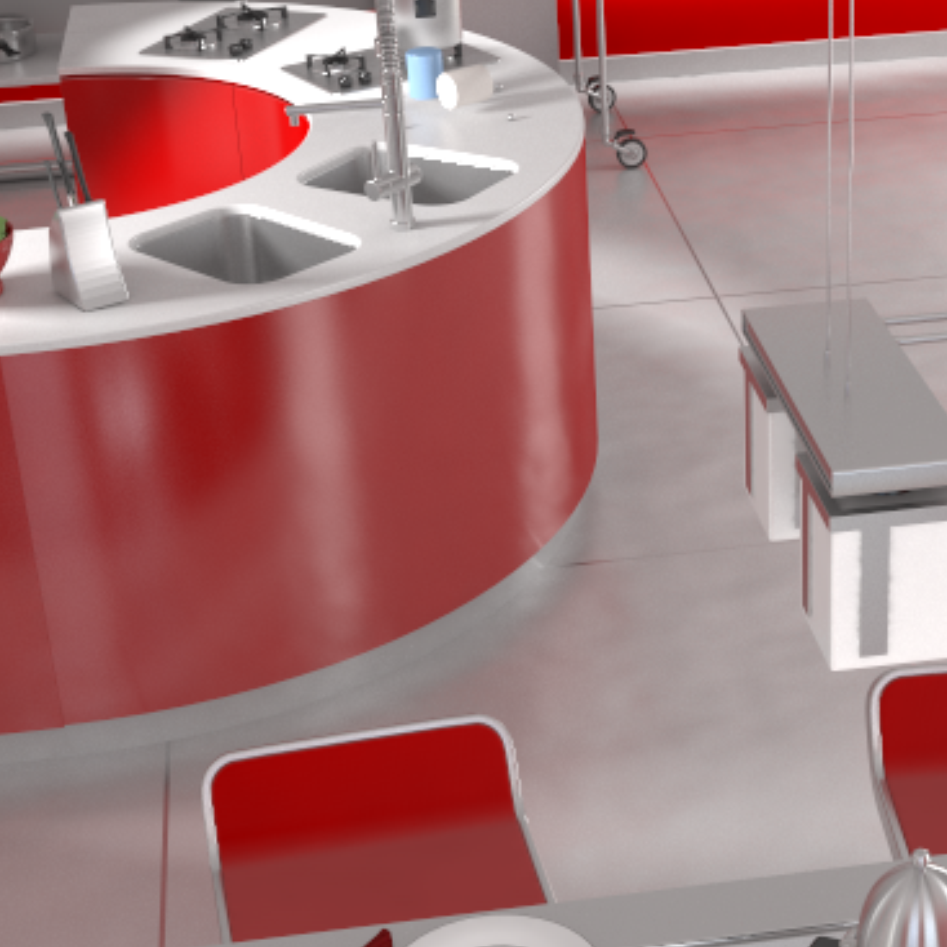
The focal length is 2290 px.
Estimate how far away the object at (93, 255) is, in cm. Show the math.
Opposite edges: (70, 206), (97, 310)
True span ≈ 19.4 cm
Apparent span = sqrt((97 - 70)^2 + (310 - 206)^2) = 107 px
Depth = focal length * true span / apparent span = 2290 * 19.4 / 107 = 415.2 cm
